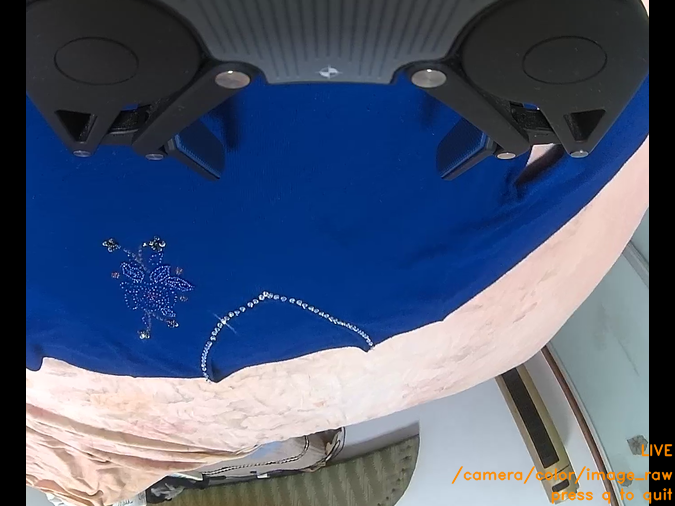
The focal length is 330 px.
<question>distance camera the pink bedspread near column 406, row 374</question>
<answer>about 49.4 cm</answer>
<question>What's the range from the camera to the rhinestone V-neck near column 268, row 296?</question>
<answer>about 26.5 cm</answer>
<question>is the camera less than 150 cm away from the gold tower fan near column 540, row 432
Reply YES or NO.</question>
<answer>YES</answer>
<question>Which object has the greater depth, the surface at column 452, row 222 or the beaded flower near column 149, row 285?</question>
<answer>the surface at column 452, row 222</answer>
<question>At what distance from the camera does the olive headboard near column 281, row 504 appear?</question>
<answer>about 111.8 cm</answer>
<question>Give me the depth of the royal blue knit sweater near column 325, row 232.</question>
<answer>about 23.0 cm</answer>
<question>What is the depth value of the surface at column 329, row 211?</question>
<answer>about 21.7 cm</answer>
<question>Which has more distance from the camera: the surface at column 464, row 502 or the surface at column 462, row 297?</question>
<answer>the surface at column 464, row 502</answer>
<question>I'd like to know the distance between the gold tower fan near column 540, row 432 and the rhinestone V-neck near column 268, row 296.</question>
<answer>about 122.4 cm</answer>
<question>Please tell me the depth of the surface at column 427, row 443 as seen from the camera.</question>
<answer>about 122.3 cm</answer>
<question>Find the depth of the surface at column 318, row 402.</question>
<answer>about 48.8 cm</answer>
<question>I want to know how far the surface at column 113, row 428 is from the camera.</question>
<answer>about 38.9 cm</answer>
